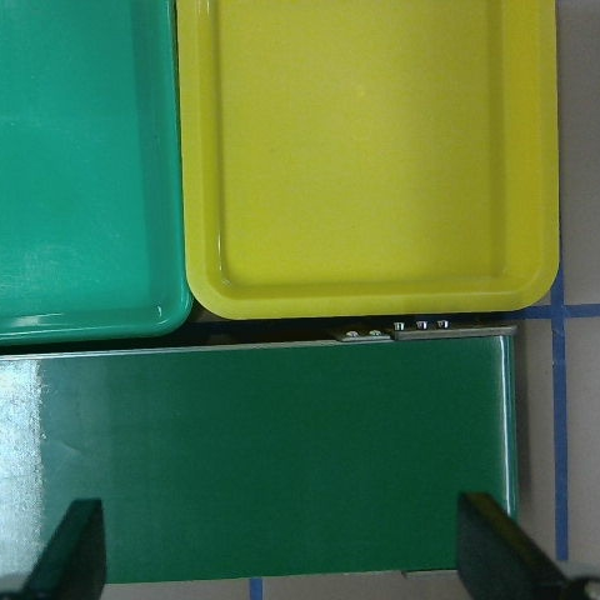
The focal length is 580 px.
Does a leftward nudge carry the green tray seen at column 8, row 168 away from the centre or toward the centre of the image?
Away from the centre.
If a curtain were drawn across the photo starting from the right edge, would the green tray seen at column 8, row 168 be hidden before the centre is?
No.
